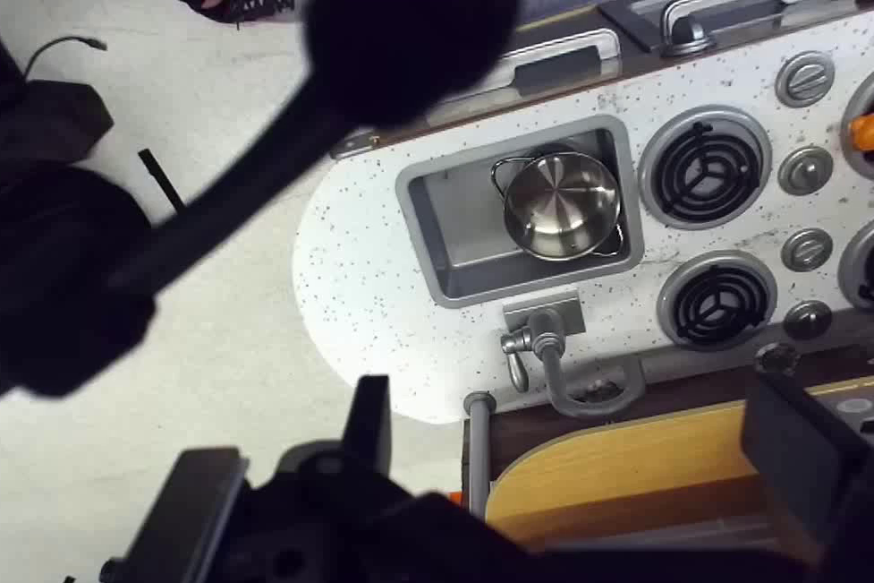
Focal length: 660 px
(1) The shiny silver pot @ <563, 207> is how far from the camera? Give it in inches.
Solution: approximately 29 in
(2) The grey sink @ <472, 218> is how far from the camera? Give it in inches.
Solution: approximately 31 in
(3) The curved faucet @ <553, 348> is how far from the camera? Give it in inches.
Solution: approximately 29 in
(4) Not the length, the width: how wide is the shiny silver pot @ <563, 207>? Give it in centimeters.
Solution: approximately 13 cm
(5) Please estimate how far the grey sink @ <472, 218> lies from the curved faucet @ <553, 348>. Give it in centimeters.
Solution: approximately 18 cm
